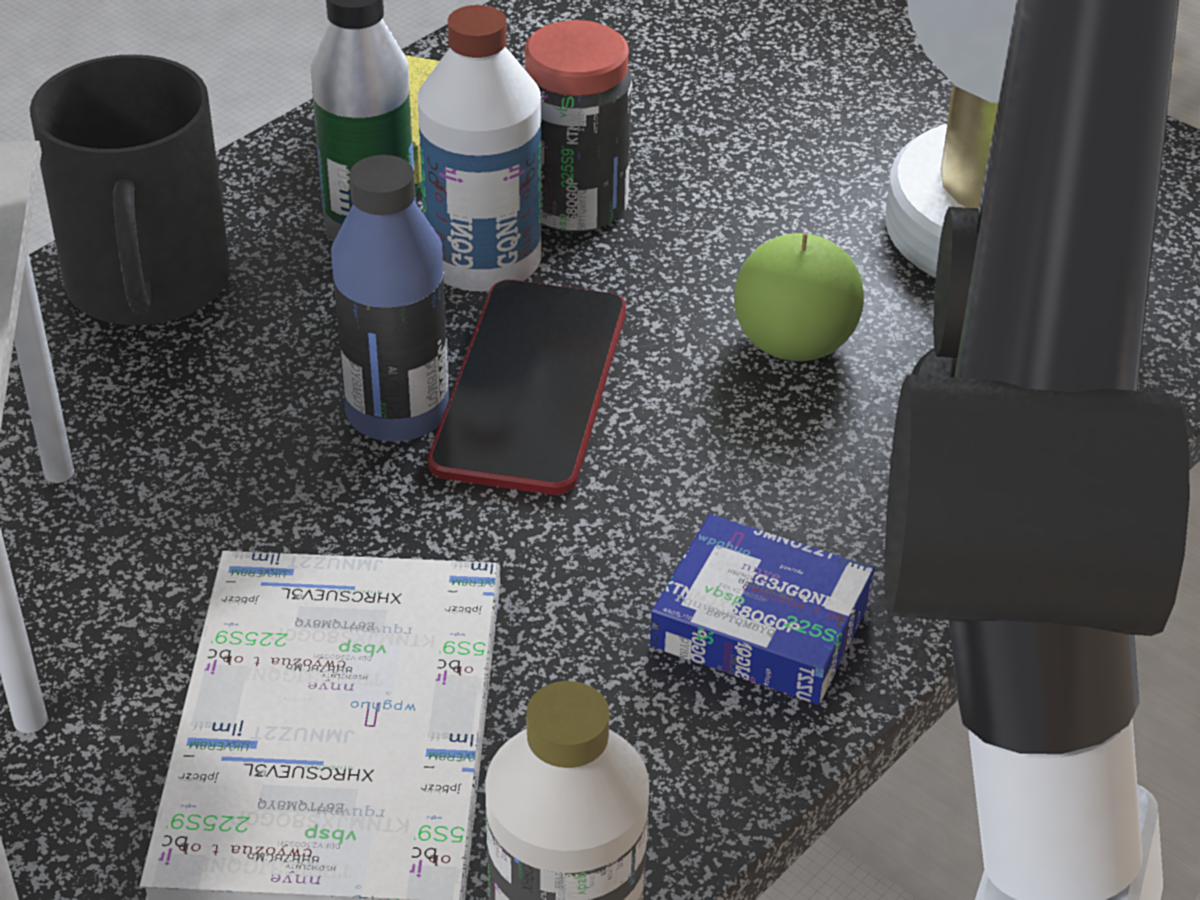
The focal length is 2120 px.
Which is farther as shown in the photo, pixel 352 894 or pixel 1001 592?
pixel 352 894

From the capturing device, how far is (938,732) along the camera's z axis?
69.61 inches

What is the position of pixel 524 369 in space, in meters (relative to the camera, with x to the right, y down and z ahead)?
(-0.039, -0.042, 1.097)

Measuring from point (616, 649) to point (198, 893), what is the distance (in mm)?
222

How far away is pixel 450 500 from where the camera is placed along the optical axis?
1037mm

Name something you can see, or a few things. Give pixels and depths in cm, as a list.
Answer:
- box (762,608): 95.3 cm
- phone (529,388): 108.6 cm

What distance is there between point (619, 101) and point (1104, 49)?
0.480 metres

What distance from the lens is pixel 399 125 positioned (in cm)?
113.9

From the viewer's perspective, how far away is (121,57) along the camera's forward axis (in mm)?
1120

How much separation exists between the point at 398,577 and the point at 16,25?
2223 mm

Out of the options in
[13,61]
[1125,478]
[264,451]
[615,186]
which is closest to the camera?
[1125,478]

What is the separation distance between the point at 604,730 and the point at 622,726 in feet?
0.575

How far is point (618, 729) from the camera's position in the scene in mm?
932

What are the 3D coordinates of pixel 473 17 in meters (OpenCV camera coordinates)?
(-0.065, -0.221, 1.081)

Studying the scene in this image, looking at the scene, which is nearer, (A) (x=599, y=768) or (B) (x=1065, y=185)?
(B) (x=1065, y=185)

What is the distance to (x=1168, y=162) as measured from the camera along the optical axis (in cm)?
125.8

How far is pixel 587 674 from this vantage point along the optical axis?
3.135ft

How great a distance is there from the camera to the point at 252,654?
37.08 inches
